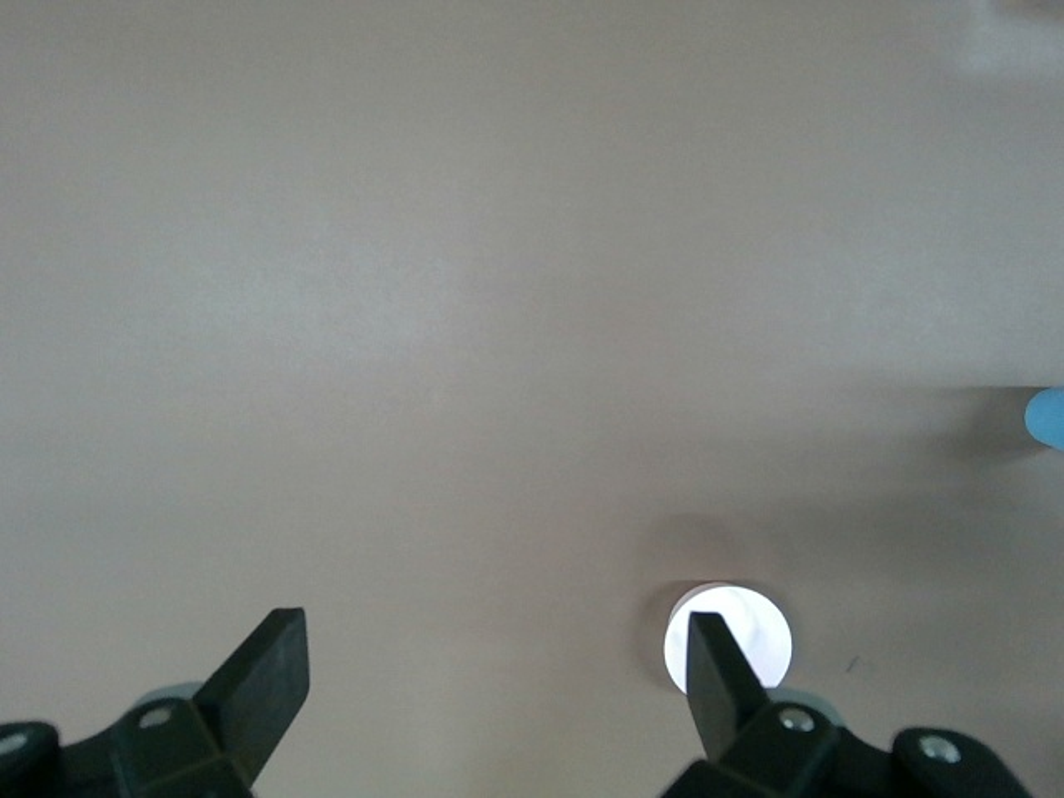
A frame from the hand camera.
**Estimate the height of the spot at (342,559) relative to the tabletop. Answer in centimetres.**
0.0cm.

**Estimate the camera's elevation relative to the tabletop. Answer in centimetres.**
62.2cm.

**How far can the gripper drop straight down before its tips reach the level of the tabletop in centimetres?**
46.3cm.

